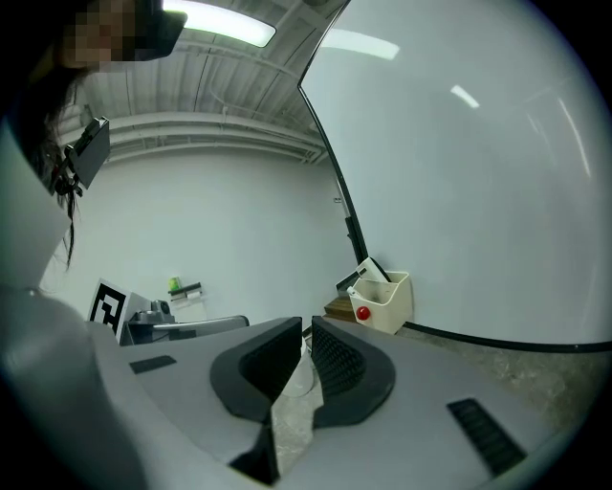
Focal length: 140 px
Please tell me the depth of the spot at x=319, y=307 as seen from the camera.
About 1811 mm.

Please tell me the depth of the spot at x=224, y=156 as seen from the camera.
About 1410 mm.

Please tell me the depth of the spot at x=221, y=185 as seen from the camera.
About 1349 mm.

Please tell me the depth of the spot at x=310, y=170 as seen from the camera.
About 2268 mm.

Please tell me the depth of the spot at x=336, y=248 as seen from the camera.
About 2236 mm.

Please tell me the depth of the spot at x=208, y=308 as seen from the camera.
About 1070 mm.

